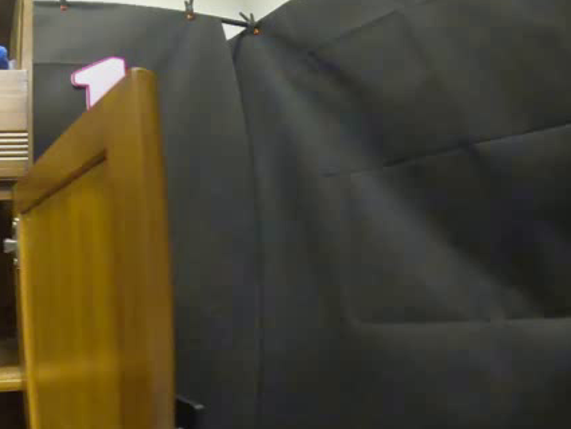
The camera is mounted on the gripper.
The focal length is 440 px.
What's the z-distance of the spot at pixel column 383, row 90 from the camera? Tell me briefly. In camera coordinates, the spot at pixel column 383, row 90 has a depth of 40.4 inches.
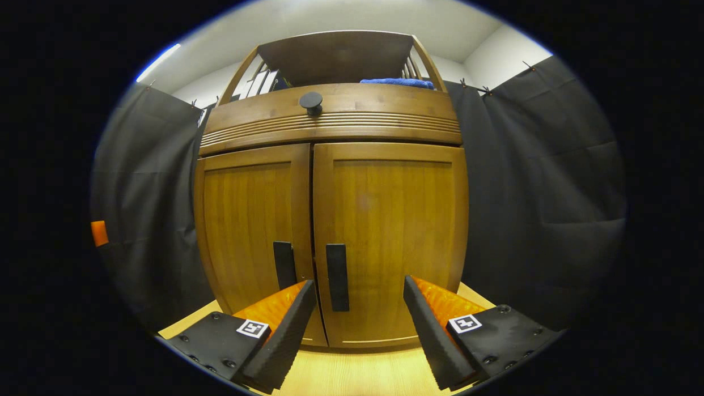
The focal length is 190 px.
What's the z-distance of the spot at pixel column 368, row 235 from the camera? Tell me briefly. In camera coordinates, the spot at pixel column 368, row 235 has a depth of 11.9 inches.
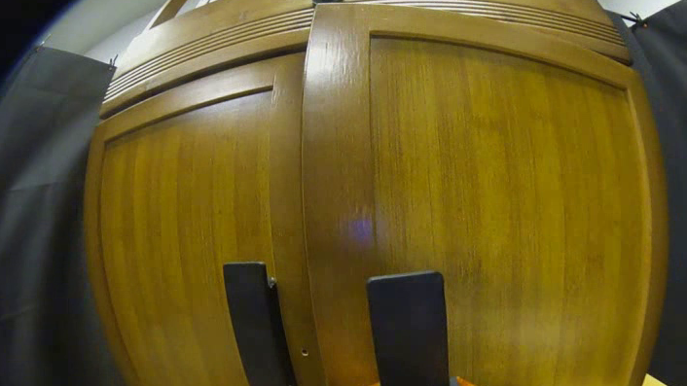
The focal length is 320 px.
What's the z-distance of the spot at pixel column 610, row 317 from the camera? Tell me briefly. In camera coordinates, the spot at pixel column 610, row 317 has a depth of 5.9 inches.
